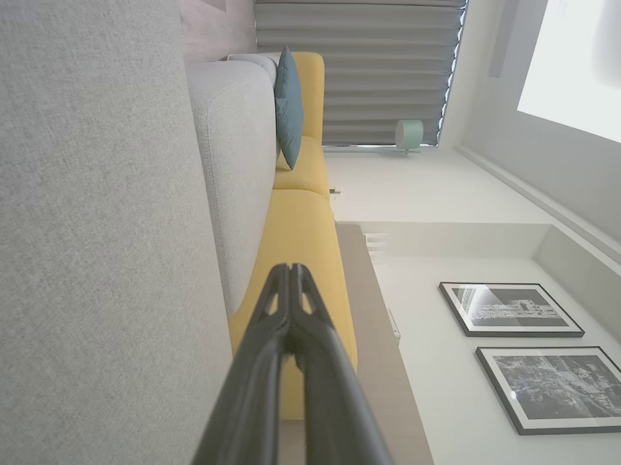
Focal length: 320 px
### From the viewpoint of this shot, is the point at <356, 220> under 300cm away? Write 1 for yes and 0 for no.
1

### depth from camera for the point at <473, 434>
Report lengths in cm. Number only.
118.9

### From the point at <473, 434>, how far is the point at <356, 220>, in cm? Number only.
133.4

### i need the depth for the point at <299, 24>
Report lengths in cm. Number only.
325.7

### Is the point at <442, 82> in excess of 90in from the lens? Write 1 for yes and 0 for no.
1

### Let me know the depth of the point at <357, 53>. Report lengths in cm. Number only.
342.2

